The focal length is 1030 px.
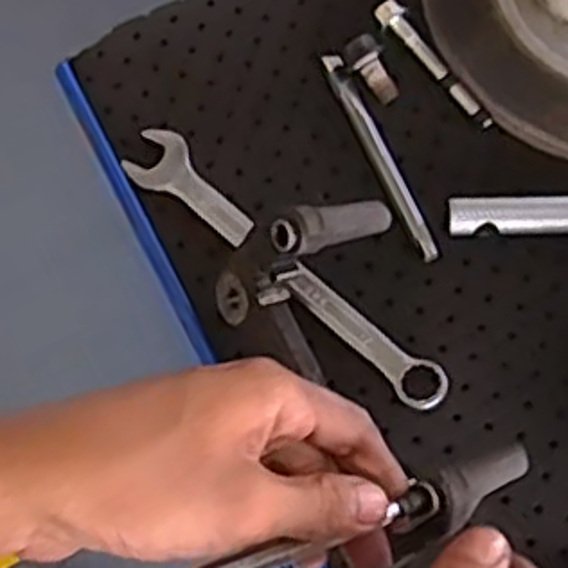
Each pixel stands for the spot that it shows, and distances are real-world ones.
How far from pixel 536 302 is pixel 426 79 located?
141 mm

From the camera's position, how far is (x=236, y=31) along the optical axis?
1.910 ft

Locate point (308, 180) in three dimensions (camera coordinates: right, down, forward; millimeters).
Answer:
(13, -55, 547)

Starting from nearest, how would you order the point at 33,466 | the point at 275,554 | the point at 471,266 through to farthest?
1. the point at 33,466
2. the point at 275,554
3. the point at 471,266

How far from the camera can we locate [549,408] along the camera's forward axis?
495 mm

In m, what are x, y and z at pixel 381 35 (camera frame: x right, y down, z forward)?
(0.054, -0.138, 0.568)

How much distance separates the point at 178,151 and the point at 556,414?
0.237m

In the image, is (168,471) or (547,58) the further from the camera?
(547,58)

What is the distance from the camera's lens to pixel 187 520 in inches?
13.67

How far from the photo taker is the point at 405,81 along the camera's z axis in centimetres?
56.4

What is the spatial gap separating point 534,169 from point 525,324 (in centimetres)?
8.6

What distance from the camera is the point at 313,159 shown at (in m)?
0.552

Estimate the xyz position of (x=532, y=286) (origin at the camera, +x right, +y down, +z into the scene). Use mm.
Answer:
(126, 1, 516)

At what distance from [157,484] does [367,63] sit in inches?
11.55

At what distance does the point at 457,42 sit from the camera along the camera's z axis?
56.2 centimetres

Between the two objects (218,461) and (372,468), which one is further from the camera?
(372,468)

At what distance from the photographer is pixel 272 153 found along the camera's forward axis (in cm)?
55.5

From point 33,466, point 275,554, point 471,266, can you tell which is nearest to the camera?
point 33,466

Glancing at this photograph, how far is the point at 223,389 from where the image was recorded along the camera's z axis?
1.217 feet

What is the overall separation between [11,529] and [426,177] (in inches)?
11.66

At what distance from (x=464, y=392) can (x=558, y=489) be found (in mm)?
64

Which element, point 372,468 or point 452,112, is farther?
point 452,112

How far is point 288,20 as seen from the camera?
585mm
